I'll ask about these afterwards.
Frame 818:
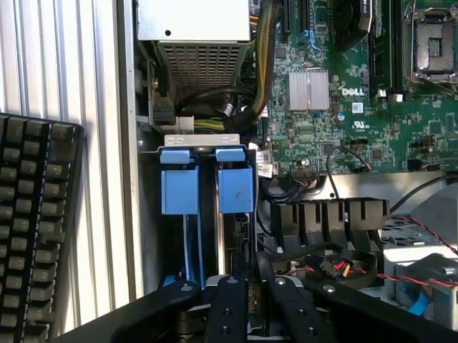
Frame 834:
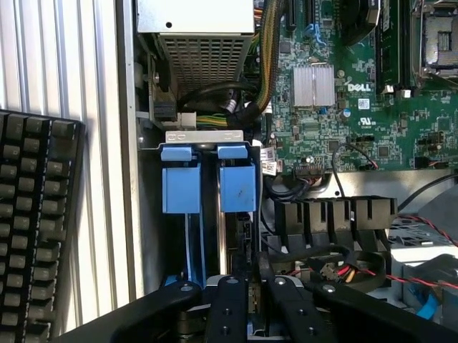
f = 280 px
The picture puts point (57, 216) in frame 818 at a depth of 29cm.
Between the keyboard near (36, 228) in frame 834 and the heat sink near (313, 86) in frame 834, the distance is 32cm.
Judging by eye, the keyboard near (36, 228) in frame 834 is 28cm from the camera.
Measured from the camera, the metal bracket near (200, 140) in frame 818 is 17cm away.
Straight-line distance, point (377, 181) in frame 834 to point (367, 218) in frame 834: 11cm.
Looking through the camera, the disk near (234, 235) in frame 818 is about 18cm away.
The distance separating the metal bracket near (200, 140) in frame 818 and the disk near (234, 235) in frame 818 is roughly 6cm.
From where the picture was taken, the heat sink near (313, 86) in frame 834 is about 30cm away.
